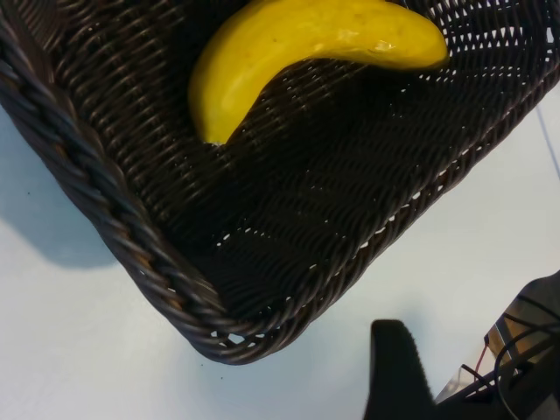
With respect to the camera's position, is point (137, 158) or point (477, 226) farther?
point (477, 226)

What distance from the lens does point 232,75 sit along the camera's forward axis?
0.148 m

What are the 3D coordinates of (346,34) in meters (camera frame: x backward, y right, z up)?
(-0.166, 0.022, 0.060)

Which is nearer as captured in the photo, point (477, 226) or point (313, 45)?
point (313, 45)

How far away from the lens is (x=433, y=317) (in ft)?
0.959

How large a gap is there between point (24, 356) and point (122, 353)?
0.112ft

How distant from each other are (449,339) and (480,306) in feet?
0.114

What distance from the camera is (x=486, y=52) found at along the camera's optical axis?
20.2cm

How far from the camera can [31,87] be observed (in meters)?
0.097

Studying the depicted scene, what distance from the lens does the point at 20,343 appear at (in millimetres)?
156

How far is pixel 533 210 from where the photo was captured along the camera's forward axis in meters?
0.341

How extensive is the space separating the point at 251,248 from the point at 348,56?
83 millimetres

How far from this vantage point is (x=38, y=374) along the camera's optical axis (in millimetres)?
161

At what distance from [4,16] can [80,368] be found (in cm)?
12.6

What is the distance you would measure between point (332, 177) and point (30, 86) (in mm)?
106

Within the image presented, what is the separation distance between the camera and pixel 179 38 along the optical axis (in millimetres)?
154

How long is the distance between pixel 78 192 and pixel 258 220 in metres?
0.076

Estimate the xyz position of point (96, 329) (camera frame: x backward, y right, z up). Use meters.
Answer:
(-0.170, -0.071, -0.049)

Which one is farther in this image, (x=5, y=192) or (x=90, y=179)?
(x=5, y=192)

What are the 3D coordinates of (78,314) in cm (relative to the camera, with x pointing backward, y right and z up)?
(-16.5, -7.5, -4.2)

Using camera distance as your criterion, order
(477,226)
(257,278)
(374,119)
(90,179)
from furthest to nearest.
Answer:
(477,226)
(374,119)
(257,278)
(90,179)

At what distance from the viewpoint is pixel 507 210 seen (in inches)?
12.65

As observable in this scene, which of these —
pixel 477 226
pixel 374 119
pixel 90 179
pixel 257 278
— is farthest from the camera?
pixel 477 226
